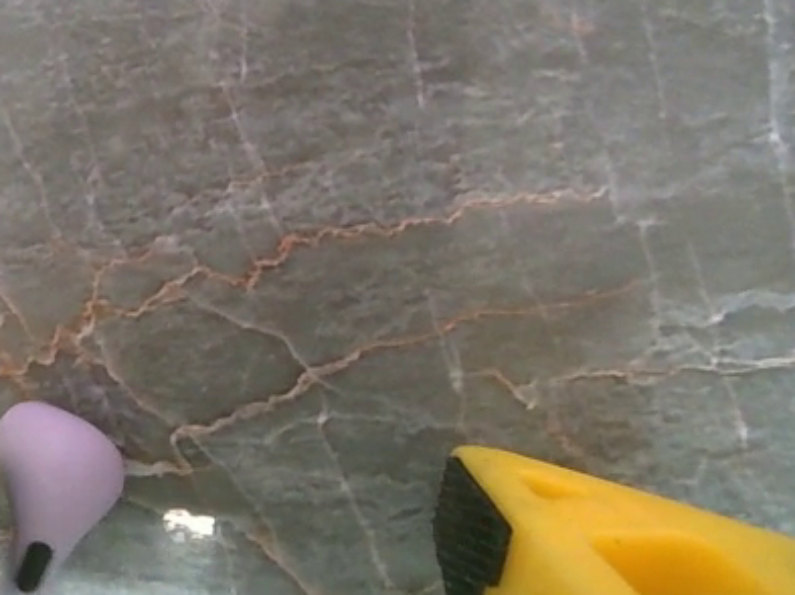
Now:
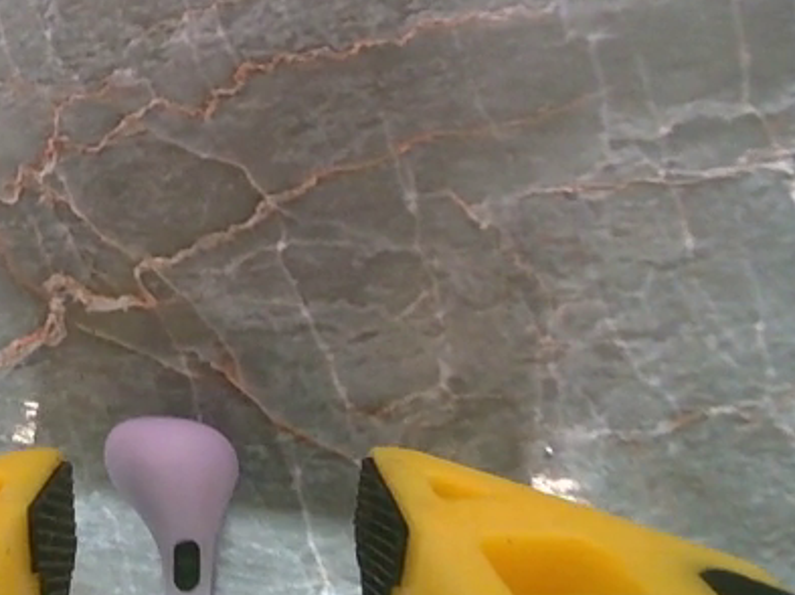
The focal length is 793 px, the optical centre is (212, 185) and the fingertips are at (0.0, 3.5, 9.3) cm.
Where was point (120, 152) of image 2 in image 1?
[159, 318]
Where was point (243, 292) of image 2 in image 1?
[282, 463]
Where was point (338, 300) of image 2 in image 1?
[380, 475]
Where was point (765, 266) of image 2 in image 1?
out of view
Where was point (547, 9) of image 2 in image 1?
[596, 193]
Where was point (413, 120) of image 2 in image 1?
[459, 298]
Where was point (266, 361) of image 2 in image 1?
[303, 534]
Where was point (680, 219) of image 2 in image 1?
[734, 408]
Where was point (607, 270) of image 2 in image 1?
[658, 456]
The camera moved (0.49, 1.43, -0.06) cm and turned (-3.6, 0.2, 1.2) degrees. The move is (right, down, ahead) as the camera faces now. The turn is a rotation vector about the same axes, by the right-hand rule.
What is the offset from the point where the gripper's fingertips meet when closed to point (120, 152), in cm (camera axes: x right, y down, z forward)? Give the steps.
Match in image 1: (159, 318)
Lens distortion: small
Without the rotation = (159, 318) rotated by (3.6, -0.2, -1.2) degrees = (159, 268)
Disparity in y = 268 - 152 = 116 px
Pixels from centre = 268 - 185 = 83 px
Depth = (focal length · move down - pixels from centre · move ahead) / disparity = (793 · 1.43 - 83 · (-0.06)) / 116 = (1133.99 - (-4.98)) / 116 = 1138.97 / 116 = 9.8 cm
Right of the camera = (x - centre x) · depth / focal length = (120 - 212) · 9.8 / 793 = -1.1 cm
Down from the camera = (y - centre y) · depth / focal length = (152 - 185) · 9.8 / 793 = -0.4 cm
From the fingertips = (right, down, depth) - fingertips = (-1.1, -0.4, 9.8) - (0.0, 3.5, 9.3) = (-1.1, -3.9, 0.5) cm
Between the fingers? no
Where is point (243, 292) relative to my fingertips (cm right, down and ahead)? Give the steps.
Match in image 1: (282, 463)
Lens distortion: small
Without the rotation = (282, 463) rotated by (3.6, -0.2, -1.2) degrees = (283, 407)
Disparity in y = 407 - 292 = 115 px
Pixels from centre = 407 - 185 = 222 px
Depth = (focal length · move down - pixels from centre · move ahead) / disparity = (793 · 1.43 - 222 · (-0.06)) / 115 = (1133.99 - (-13.32)) / 115 = 1147.31 / 115 = 10.0 cm
Right of the camera = (x - centre x) · depth / focal length = (243 - 212) · 10.0 / 793 = 0.4 cm
Down from the camera = (y - centre y) · depth / focal length = (292 - 185) · 10.0 / 793 = 1.3 cm
From the fingertips = (right, down, depth) - fingertips = (0.4, 1.3, 10.0) - (0.0, 3.5, 9.3) = (0.4, -2.2, 0.7) cm
Between the fingers? maybe
